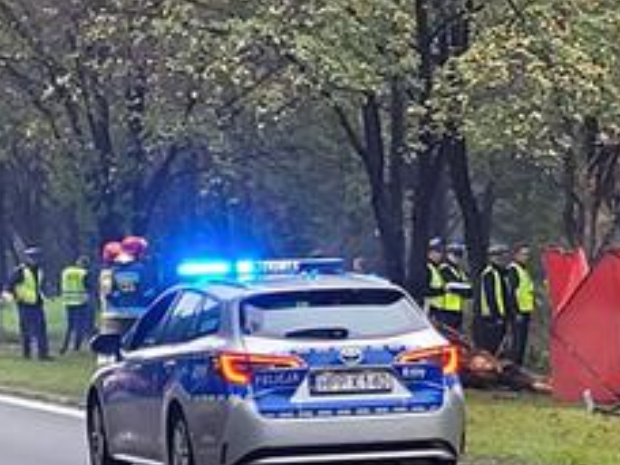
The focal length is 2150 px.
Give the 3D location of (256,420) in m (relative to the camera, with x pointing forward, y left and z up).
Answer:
(14.06, 0.34, -1.21)

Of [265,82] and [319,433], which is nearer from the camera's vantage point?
[319,433]

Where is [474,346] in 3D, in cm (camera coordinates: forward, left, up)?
(2783, -212, -148)

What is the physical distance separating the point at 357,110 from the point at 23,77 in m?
8.62

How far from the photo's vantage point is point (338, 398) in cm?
1420

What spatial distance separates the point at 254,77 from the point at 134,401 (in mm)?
18932

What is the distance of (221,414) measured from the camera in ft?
46.6

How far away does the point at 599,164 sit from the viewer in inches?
1712

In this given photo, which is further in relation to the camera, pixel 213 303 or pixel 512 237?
pixel 512 237

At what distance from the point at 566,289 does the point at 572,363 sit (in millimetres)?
1855

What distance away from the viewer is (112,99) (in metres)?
44.5

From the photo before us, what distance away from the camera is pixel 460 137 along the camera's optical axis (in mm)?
30077

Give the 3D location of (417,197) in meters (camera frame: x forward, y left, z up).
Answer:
(31.93, -1.59, 0.52)

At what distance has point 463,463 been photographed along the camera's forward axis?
1669 cm

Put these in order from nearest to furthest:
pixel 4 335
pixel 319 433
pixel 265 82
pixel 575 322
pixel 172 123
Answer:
pixel 319 433
pixel 575 322
pixel 265 82
pixel 172 123
pixel 4 335

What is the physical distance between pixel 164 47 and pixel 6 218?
27.4 m

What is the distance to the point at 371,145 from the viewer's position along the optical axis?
3417 centimetres

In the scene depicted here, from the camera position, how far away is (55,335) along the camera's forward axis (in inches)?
2754

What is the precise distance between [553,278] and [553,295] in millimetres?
261

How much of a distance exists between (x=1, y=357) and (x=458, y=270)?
15.4 metres

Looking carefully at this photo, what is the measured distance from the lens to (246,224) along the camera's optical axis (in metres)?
54.7

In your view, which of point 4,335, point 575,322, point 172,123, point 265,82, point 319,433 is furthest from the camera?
point 4,335

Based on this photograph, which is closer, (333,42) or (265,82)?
(333,42)
